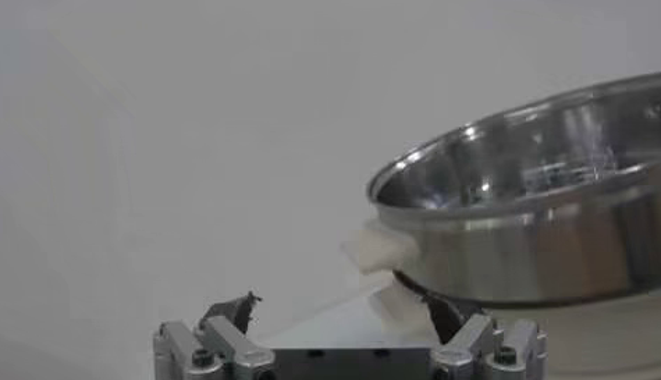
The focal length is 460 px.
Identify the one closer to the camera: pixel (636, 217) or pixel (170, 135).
pixel (636, 217)
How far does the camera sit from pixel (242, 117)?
roughly 0.643 m
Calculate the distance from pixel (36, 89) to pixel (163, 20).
roughly 0.187 m
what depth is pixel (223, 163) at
roughly 0.649 m
